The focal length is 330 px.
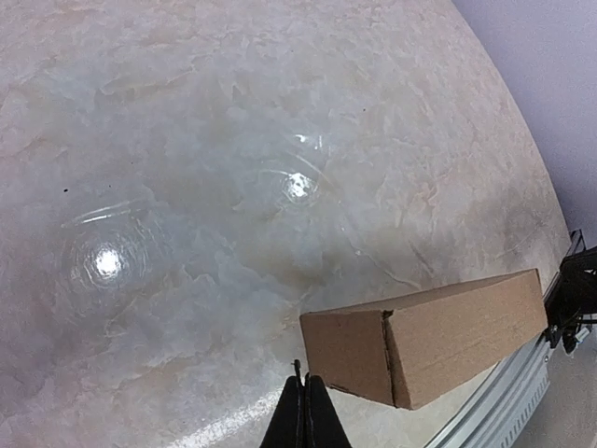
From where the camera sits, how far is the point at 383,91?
0.326 meters

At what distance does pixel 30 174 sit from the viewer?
0.552 ft

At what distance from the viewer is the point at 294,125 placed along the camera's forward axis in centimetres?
26.5

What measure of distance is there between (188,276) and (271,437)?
0.155m

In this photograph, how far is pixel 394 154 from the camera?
1.007 ft

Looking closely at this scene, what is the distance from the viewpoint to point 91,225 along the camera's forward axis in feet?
0.598

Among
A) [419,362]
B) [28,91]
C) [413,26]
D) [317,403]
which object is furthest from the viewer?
[413,26]

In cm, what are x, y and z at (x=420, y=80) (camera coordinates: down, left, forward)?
(-17.8, -15.0, 36.3)

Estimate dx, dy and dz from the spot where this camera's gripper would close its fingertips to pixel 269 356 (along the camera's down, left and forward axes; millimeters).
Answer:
(38, 22, 117)

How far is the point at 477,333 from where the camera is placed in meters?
0.170

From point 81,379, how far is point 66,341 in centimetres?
2.5

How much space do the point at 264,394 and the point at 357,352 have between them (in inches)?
3.19

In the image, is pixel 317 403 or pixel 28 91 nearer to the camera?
pixel 317 403

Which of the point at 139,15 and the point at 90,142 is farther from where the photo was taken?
the point at 139,15

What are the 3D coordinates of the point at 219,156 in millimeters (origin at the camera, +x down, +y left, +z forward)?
(-49, 58, 231)

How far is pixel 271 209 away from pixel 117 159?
117 mm

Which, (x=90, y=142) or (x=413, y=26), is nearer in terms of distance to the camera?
(x=90, y=142)

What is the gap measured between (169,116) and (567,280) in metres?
0.365

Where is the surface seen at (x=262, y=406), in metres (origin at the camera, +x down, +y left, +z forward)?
(0.123, 0.025, 0.200)

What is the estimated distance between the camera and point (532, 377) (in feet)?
1.097

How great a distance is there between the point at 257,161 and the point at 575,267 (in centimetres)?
29.1

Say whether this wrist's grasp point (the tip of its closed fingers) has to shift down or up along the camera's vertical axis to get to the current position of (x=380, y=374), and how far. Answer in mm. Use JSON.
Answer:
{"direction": "down", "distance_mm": 23}

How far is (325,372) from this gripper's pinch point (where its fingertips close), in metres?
0.115

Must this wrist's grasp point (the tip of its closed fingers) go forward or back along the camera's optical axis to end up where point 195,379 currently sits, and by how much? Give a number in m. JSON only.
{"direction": "forward", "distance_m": 0.093}

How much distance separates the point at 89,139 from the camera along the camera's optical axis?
0.192 meters

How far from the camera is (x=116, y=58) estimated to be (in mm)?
211

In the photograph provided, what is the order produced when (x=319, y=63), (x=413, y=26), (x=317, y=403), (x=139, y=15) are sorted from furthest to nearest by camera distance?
(x=413, y=26) > (x=319, y=63) > (x=139, y=15) > (x=317, y=403)
